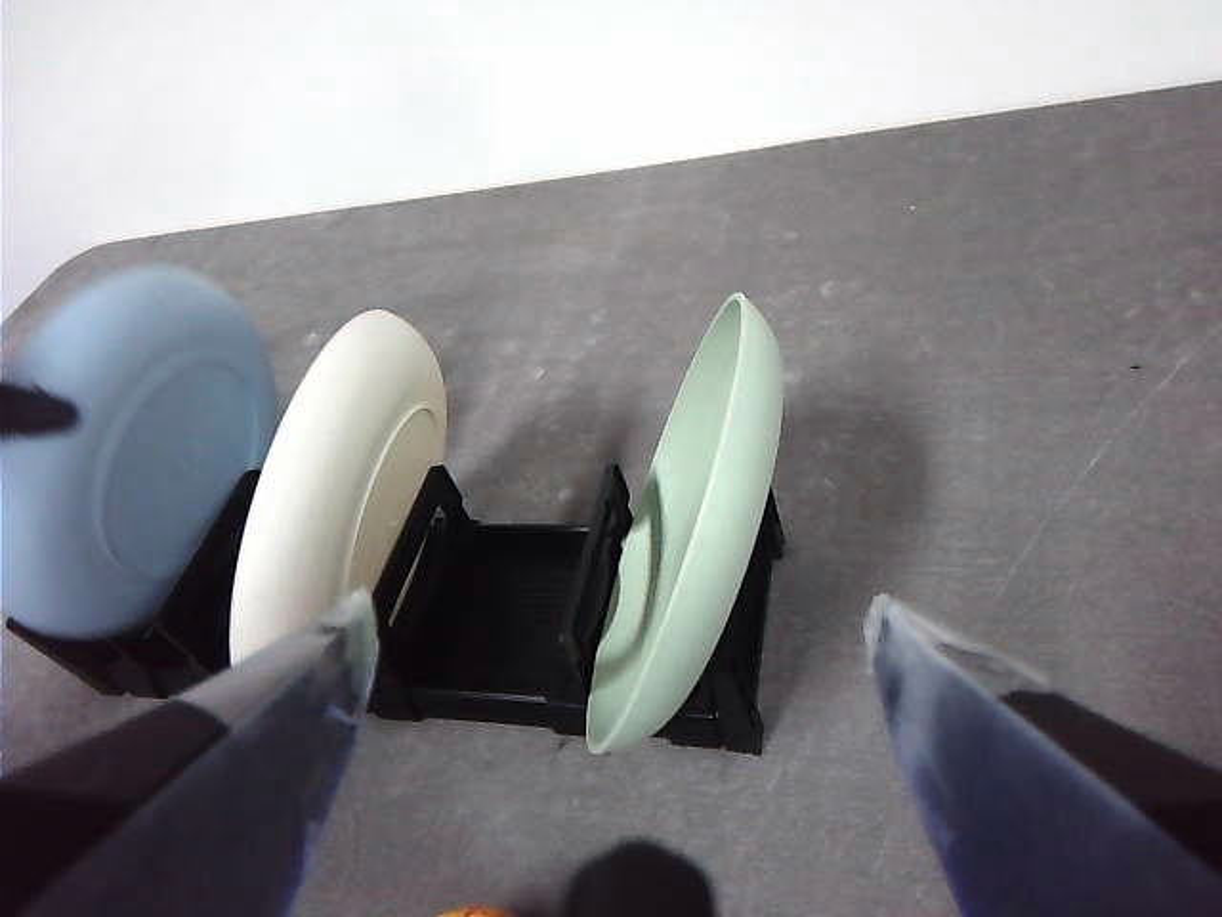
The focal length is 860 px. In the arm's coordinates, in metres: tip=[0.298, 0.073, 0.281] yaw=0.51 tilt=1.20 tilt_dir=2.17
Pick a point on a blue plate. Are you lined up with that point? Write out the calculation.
Blue plate: pixel (125, 449)
Going straight down, the gripper lands: below the picture
Gap right in the picture: about -0.266 m
Gap up in the picture: about 0.220 m
Picture right, in the arm's axes = (cos(yaw), sin(yaw)) = (cos(0.51), sin(0.51)) = (0.873, 0.488)
Picture up, in the arm's axes = (-sin(yaw), cos(yaw)) = (-0.488, 0.873)
Move = gap right * picture right + gap up * picture up = -0.266 * (0.873, 0.488) + 0.220 * (-0.488, 0.873) = (-0.340, 0.062) m
Target = tip + move = (0.298, 0.073) + (-0.340, 0.062) = (-0.042, 0.135) m
Length of the move = sqrt((-0.340)^2 + 0.062^2) = 0.346 m
Lined up (within 0.02 m)? 0.346 >= 0.02, so no
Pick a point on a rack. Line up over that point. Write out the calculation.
Rack: pixel (497, 633)
Going straight down, the gripper lands: below the picture
Gap right in the picture: about -0.129 m
Gap up in the picture: about 0.197 m
Picture right, in the arm's axes = (cos(yaw), sin(yaw)) = (cos(0.51), sin(0.51)) = (0.873, 0.488)
Picture up, in the arm's axes = (-sin(yaw), cos(yaw)) = (-0.488, 0.873)
Move = gap right * picture right + gap up * picture up = -0.129 * (0.873, 0.488) + 0.197 * (-0.488, 0.873) = (-0.209, 0.109) m
Target = tip + move = (0.298, 0.073) + (-0.209, 0.109) = (0.089, 0.182) m
Length of the move = sqrt((-0.209)^2 + 0.109^2) = 0.236 m
Already lined up (within 0.02 m)? 0.236 >= 0.02, so no
